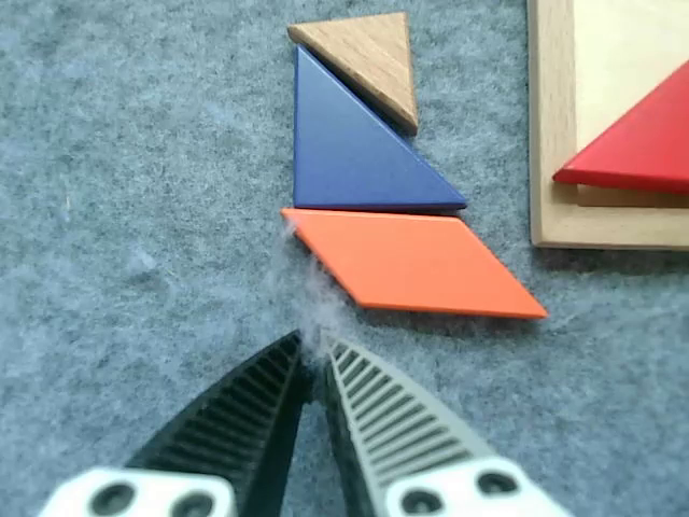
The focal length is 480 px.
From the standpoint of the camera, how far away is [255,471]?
82 millimetres

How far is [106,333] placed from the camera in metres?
0.14

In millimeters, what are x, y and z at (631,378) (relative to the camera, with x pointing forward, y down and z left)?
(128, 31, -75)

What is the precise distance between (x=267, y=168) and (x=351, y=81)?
3.4cm

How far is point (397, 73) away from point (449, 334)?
0.236ft

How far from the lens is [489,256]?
0.410 feet

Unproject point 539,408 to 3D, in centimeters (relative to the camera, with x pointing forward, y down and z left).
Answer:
(12.9, 3.9, -5.1)

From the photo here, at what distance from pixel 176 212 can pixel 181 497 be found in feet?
0.29

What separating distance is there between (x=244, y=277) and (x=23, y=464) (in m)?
0.08

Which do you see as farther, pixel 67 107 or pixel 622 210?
pixel 67 107

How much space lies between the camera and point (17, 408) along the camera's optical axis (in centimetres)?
13.6

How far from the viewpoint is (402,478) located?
0.260 feet

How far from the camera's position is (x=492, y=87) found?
5.50 inches

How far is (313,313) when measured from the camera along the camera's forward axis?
13.2cm

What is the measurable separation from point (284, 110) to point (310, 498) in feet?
0.35

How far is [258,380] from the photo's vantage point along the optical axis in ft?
0.35

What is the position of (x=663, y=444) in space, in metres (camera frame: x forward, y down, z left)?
(0.126, 0.048, -0.083)

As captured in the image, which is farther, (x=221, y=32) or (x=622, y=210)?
(x=221, y=32)

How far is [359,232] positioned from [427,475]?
0.07 meters

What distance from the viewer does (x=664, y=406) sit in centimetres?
12.7
